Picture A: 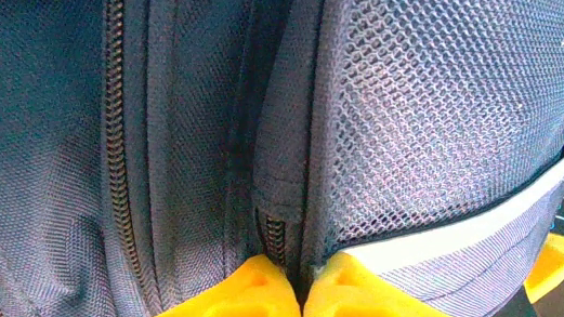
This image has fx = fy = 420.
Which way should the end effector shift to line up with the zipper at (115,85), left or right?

Confirmed: left.

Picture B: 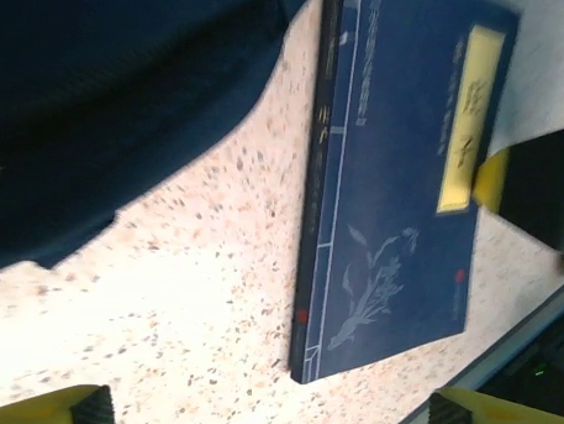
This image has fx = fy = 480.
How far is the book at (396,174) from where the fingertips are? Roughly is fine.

Around 161 millimeters, I'd say.

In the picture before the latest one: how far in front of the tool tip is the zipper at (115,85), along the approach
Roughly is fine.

Around 16 millimeters forward.

